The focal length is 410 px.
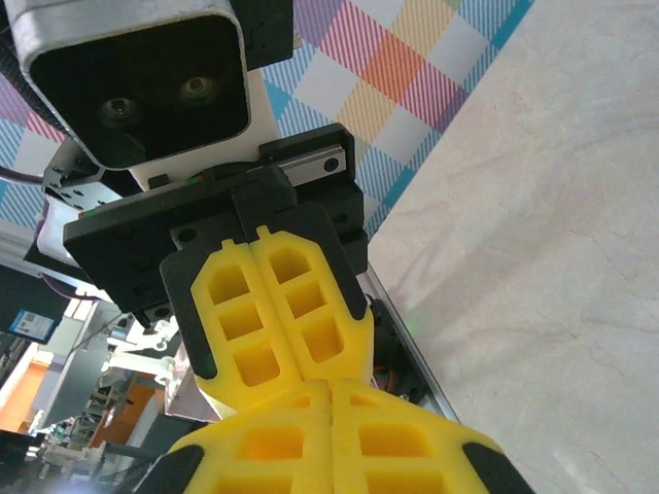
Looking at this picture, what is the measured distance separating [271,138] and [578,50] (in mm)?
540

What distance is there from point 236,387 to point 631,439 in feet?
1.124

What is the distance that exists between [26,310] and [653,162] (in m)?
1.045

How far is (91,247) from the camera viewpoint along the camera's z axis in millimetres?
124

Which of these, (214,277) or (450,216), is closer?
(214,277)

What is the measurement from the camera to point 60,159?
225 millimetres

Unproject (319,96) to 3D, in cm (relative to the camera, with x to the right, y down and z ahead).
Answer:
(-0.9, -26.7, 70.9)

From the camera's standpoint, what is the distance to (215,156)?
0.148m

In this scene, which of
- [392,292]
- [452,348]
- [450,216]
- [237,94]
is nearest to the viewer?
[237,94]

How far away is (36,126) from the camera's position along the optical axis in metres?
0.643

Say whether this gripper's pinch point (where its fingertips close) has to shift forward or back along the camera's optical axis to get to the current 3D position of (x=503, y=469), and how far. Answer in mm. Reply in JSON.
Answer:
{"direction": "back", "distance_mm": 35}

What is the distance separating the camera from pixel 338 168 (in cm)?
15.7

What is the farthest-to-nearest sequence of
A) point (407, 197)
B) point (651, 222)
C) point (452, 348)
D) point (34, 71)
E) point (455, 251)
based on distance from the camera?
point (407, 197)
point (455, 251)
point (452, 348)
point (651, 222)
point (34, 71)

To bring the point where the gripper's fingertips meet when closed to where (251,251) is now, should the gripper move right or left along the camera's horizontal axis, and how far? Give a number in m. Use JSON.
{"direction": "left", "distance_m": 0.023}

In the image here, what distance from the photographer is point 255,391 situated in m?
0.100

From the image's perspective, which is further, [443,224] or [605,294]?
[443,224]

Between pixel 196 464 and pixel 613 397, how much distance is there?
37.6 cm

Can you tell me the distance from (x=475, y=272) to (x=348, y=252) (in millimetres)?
385

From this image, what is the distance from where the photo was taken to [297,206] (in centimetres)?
12.5

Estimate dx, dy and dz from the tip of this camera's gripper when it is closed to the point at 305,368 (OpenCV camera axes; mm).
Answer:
(-6, -4, 11)

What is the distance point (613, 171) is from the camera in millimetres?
404

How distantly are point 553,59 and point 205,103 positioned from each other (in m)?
0.599

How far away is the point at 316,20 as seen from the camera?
2.141 ft

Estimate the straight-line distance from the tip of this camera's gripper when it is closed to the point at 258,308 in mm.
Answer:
32

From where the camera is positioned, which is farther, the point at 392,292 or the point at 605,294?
the point at 392,292

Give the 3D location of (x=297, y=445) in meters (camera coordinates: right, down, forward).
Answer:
(-0.005, 0.035, 0.072)

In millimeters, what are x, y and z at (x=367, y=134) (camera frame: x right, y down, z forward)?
(79, -214, 758)
